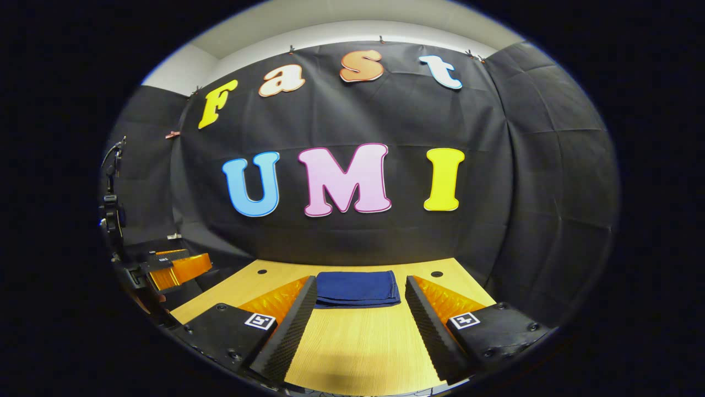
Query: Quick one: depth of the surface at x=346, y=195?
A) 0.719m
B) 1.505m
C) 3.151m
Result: A
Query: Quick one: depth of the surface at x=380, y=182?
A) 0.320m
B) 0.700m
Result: B
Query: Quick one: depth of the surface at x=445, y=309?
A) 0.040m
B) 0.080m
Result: B
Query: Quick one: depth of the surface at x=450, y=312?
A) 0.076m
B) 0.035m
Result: A
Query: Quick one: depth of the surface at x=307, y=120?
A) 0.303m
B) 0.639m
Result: B
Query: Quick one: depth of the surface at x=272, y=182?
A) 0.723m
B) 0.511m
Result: A
